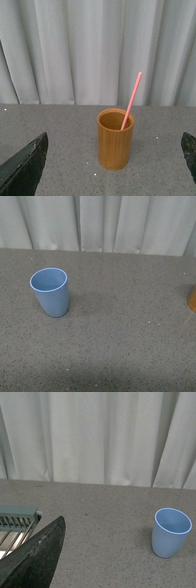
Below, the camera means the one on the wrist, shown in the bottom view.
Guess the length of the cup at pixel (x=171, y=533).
Approximately 0.117 metres.
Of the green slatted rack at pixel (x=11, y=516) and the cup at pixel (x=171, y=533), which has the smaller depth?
The cup.
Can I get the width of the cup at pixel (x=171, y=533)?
Approximately 0.075 metres.
